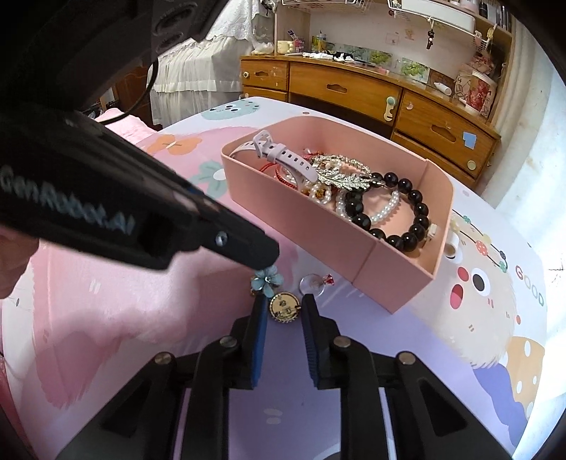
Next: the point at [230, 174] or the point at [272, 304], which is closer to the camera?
The point at [272, 304].
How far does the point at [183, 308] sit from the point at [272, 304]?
Just about 2.3 in.
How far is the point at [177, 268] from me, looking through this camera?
It's roughly 5.7 in from the lens.
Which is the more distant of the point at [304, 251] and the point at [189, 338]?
That would be the point at [304, 251].
